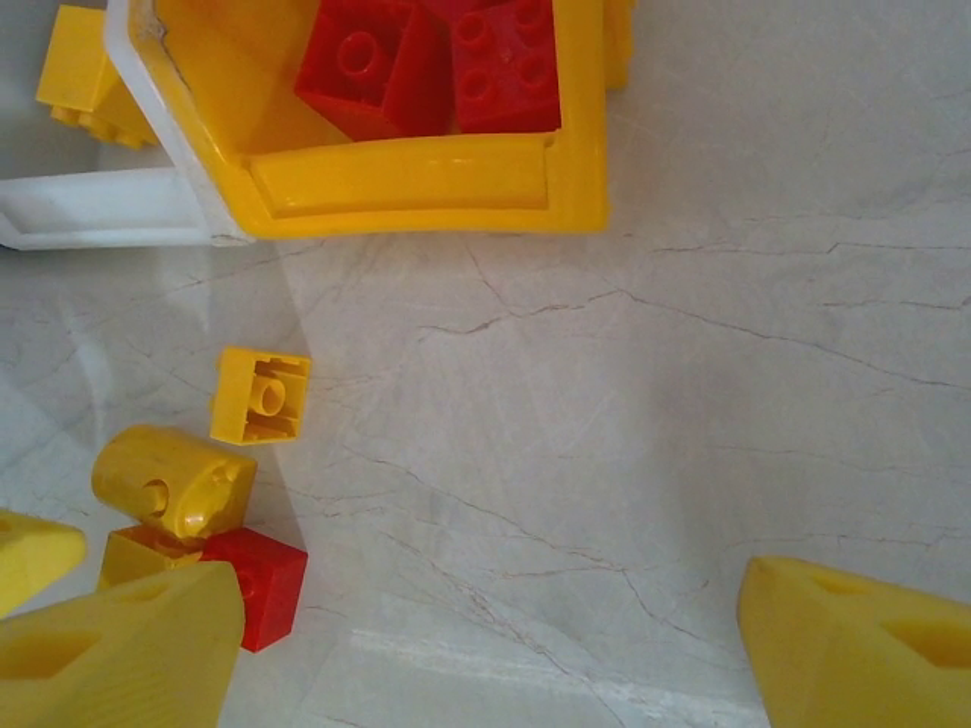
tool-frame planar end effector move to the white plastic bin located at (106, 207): left: 13 centimeters, then up: 3 centimeters
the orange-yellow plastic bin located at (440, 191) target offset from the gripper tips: left: 1 centimeter, then up: 4 centimeters, then forward: 11 centimeters
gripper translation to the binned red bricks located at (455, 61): left: 1 centimeter, then up: 8 centimeters, then forward: 12 centimeters
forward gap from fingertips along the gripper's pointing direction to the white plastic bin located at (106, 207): 14 centimeters
